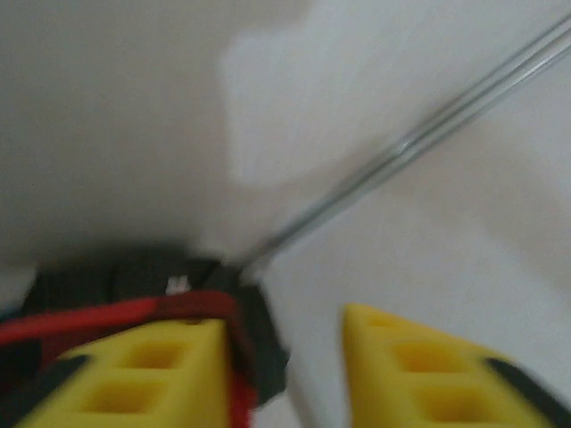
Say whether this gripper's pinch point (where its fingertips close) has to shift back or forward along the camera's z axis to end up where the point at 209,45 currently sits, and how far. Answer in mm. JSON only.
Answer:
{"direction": "forward", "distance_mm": 144}

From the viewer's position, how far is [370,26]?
28.9 cm

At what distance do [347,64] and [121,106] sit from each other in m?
0.198

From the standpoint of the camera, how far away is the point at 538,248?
47.3cm

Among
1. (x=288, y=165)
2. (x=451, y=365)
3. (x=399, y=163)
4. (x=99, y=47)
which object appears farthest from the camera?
(x=399, y=163)

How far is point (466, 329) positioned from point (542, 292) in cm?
11.3

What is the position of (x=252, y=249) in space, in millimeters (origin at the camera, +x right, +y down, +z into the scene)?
(-63, 73, 699)

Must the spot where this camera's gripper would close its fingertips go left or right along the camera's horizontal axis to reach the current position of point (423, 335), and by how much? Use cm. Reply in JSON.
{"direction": "right", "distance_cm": 2.8}

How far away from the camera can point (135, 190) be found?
1.155 feet

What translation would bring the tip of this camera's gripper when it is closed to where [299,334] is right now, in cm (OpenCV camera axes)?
(2.7, 20.2, 56.4)

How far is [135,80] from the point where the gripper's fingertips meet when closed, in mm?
214

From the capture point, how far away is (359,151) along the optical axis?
509 millimetres

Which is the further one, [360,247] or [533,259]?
[360,247]

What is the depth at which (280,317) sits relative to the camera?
26.91 inches

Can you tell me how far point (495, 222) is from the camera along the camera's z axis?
50.3cm

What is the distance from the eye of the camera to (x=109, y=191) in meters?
0.335

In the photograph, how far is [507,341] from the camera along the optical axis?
485 millimetres

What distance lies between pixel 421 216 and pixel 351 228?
0.120 m

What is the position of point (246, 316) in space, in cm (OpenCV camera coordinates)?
(-5.1, 13.9, 46.9)

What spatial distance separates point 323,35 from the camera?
0.275 metres

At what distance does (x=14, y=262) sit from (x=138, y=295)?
13.8 cm

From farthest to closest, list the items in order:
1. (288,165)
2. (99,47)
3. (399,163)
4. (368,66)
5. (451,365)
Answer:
(399,163) > (288,165) > (368,66) > (99,47) > (451,365)

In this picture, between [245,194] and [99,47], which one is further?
[245,194]

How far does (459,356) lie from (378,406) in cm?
1.8

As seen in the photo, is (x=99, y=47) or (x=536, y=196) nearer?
(x=99, y=47)

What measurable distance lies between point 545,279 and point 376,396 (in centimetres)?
52.6

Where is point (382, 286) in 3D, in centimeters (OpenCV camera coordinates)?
(16.4, 12.5, 58.5)
